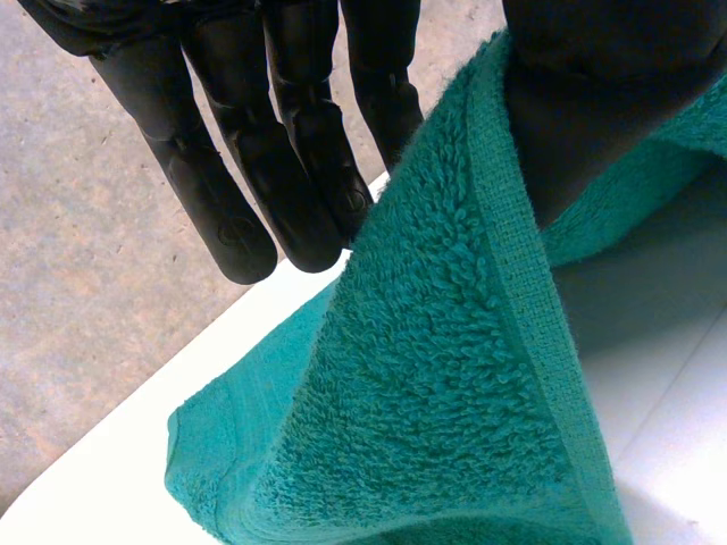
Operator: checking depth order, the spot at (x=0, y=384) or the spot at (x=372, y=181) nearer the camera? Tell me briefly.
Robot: That's the spot at (x=0, y=384).
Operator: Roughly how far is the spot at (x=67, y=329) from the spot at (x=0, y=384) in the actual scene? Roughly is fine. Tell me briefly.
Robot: They're about 0.09 m apart.
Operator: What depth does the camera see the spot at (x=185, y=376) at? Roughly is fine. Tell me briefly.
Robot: Maybe 0.53 m.
